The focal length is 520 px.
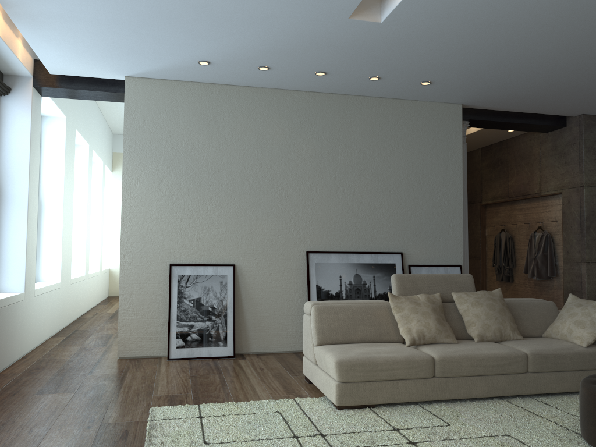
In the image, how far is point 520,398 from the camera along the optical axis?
13.0 ft

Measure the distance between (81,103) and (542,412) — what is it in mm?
7804

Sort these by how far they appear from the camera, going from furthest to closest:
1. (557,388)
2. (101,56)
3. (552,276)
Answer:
1. (552,276)
2. (101,56)
3. (557,388)

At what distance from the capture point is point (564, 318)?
14.7ft

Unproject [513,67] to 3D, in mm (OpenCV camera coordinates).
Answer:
(2152, -1564, 5164)

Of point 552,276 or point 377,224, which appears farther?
point 552,276

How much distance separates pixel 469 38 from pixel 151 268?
384 cm

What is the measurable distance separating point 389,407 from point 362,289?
2.29 metres

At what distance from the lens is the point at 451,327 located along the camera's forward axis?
4447mm

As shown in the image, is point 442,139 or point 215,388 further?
point 442,139

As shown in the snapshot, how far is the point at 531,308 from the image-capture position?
4731 mm

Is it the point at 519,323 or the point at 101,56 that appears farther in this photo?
the point at 101,56

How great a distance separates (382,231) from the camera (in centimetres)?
613

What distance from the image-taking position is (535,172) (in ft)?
25.4

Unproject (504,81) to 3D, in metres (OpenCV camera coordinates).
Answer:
(2.24, -1.54, 5.59)

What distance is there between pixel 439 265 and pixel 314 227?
5.33 ft

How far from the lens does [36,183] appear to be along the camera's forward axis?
5839 mm

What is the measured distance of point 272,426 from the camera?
3.29 m

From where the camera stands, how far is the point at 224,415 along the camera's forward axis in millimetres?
3503

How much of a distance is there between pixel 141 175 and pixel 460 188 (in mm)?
3800

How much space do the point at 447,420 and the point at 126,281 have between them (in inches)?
138

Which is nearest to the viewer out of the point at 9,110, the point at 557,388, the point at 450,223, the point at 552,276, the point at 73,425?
the point at 73,425

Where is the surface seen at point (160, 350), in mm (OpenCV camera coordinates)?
(-1462, 1345, 5483)
